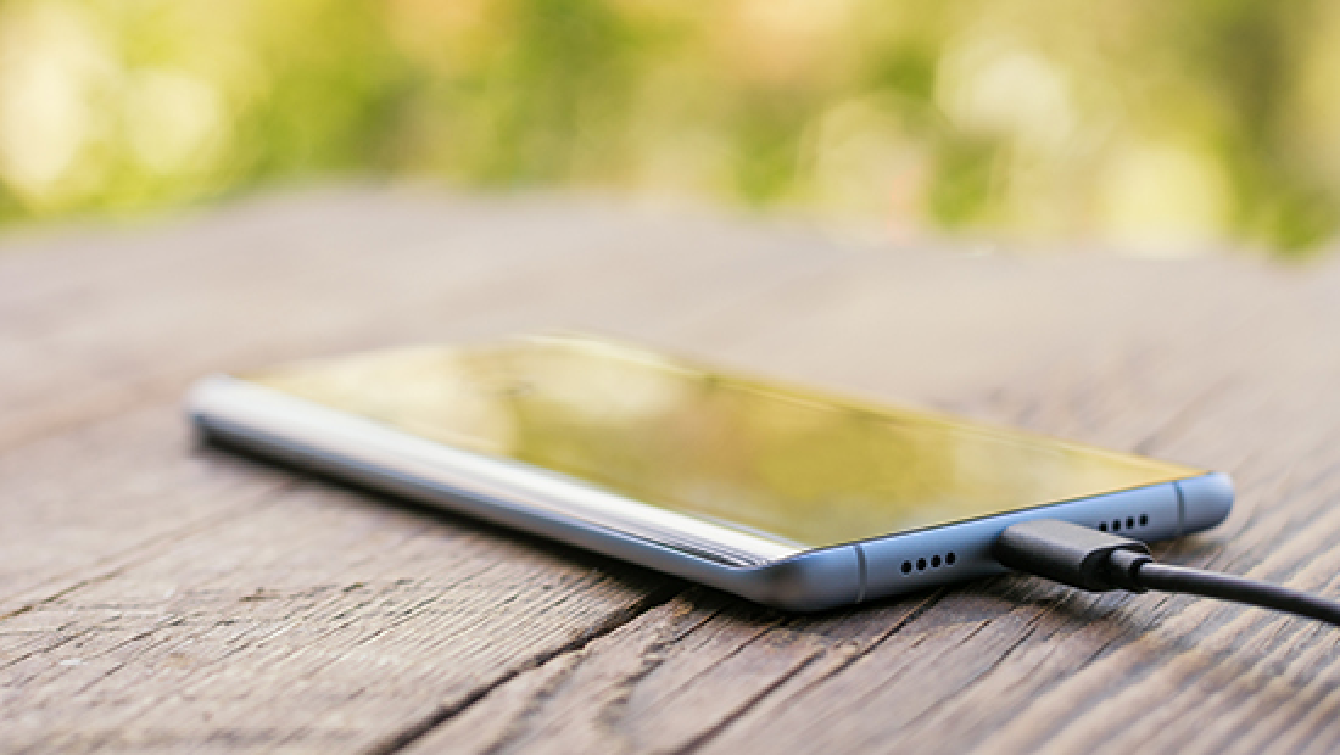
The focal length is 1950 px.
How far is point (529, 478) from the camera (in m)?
0.27
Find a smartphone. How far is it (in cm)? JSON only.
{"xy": [693, 466], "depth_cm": 27.3}
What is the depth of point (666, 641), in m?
0.23
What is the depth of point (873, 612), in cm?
23.9
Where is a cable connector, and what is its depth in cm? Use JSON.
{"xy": [1073, 554], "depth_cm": 23.9}
